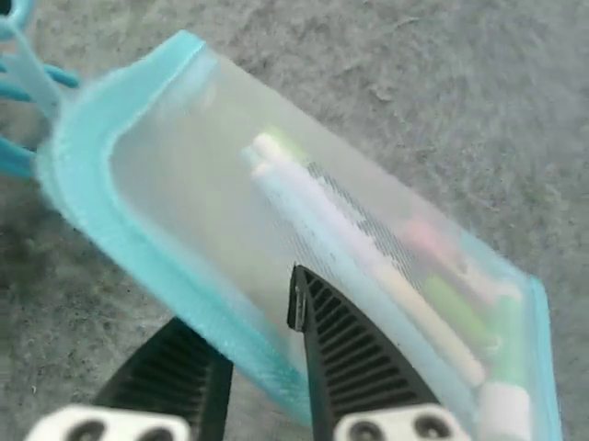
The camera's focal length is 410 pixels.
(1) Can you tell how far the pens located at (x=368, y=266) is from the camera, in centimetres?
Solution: ~17.7cm
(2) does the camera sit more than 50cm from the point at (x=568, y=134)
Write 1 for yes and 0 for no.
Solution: 0
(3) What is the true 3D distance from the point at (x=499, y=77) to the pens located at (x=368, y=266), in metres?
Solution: ~0.176m
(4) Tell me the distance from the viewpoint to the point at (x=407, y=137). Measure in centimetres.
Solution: ~24.0cm
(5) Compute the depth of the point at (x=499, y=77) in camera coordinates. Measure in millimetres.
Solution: ~269mm
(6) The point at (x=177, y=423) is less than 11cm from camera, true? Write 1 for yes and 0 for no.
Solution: 1
